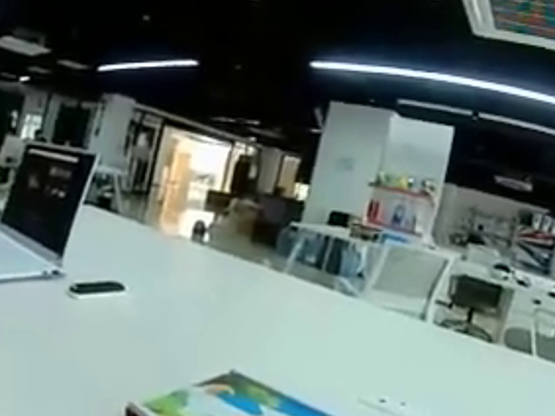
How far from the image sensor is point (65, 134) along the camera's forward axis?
515.1cm

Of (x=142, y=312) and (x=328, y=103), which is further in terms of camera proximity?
(x=328, y=103)

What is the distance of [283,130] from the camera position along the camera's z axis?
556.0 cm

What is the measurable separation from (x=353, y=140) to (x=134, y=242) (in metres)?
4.398

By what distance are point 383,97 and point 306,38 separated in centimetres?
171.1

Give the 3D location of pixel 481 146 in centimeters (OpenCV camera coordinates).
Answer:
(270.5, -87.8, 504.0)

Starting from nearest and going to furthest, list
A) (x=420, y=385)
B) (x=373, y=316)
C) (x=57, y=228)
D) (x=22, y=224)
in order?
(x=420, y=385) → (x=57, y=228) → (x=22, y=224) → (x=373, y=316)

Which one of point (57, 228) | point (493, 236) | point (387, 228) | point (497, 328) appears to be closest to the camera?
point (57, 228)

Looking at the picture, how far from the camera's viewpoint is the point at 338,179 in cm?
538.2

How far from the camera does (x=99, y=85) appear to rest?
5.237 metres

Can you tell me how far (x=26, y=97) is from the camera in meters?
4.996

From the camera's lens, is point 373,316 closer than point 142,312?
No

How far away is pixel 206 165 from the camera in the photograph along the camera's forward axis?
5520 millimetres

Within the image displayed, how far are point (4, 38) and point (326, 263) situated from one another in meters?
5.412

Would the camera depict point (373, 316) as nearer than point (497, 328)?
Yes

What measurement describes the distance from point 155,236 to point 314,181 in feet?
13.444

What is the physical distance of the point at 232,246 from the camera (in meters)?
5.278

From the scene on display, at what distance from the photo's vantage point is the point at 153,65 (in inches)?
200.94

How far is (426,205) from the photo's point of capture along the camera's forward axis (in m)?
3.944

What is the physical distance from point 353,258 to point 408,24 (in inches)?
118.19

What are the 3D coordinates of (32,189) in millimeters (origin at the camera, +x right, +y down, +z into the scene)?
(-589, -57, 874)

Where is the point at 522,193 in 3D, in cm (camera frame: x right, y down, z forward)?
(322.7, -25.9, 480.9)

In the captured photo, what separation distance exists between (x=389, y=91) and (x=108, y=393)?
521.4 centimetres
